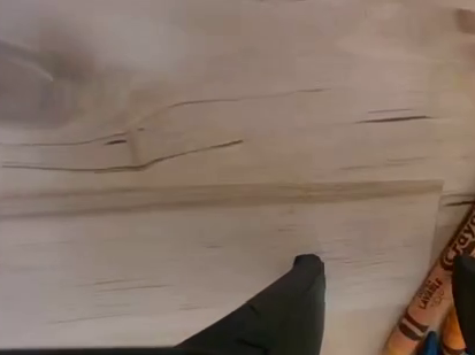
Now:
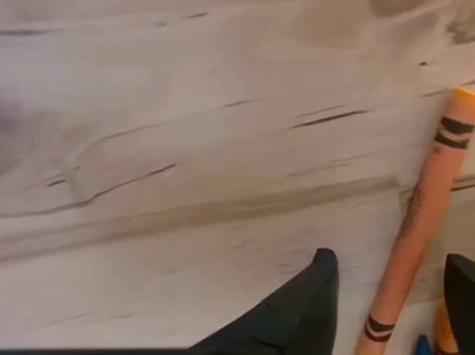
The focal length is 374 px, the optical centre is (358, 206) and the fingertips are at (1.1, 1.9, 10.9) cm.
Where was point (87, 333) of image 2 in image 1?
[116, 297]
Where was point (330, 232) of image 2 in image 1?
[374, 226]
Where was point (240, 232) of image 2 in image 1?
[289, 216]
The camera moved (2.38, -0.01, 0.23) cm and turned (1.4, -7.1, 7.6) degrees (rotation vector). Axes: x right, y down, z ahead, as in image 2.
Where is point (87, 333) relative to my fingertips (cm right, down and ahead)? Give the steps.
Same point in image 1: (116, 297)
Lens distortion: small
Corrected for the turn = (116, 297) rotated by (-1.4, 7.1, -7.6) degrees = (189, 327)
Disparity in x = 189 - 87 = 102 px
Pixels from centre = 189 - 358 = -169 px
Depth = (focal length * move right - pixels from centre * move ahead) / disparity = (374 * 2.38 - (-169) * 0.23) / 102 = (890.12 - (-38.87)) / 102 = 928.99 / 102 = 9.1 cm
Right of the camera = (x - centre x) * depth / focal length = (87 - 358) * 9.1 / 374 = -6.6 cm
Down from the camera = (y - centre y) * depth / focal length = (333 - 206) * 9.1 / 374 = 3.1 cm
From the fingertips = (right, down, depth) - fingertips = (-6.6, 3.1, 9.1) - (1.1, 1.9, 10.9) = (-7.7, 1.2, -1.8) cm
Between the fingers? no
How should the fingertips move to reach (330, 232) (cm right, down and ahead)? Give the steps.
Same point in image 1: (374, 226)
Lens distortion: small
Corrected for the turn = (374, 226) rotated by (-1.4, 7.1, -7.6) degrees = (424, 230)
Disparity in x = 424 - 330 = 94 px
Pixels from centre = 424 - 358 = 66 px
Depth = (focal length * move right - pixels from centre * move ahead) / disparity = (374 * 2.38 - 66 * 0.23) / 94 = (890.12 - 15.18) / 94 = 874.94 / 94 = 9.3 cm
Right of the camera = (x - centre x) * depth / focal length = (330 - 358) * 9.3 / 374 = -0.7 cm
Down from the camera = (y - centre y) * depth / focal length = (232 - 206) * 9.3 / 374 = 0.6 cm
From the fingertips = (right, down, depth) - fingertips = (-0.7, 0.6, 9.3) - (1.1, 1.9, 10.9) = (-1.8, -1.3, -1.6) cm
Between the fingers? maybe
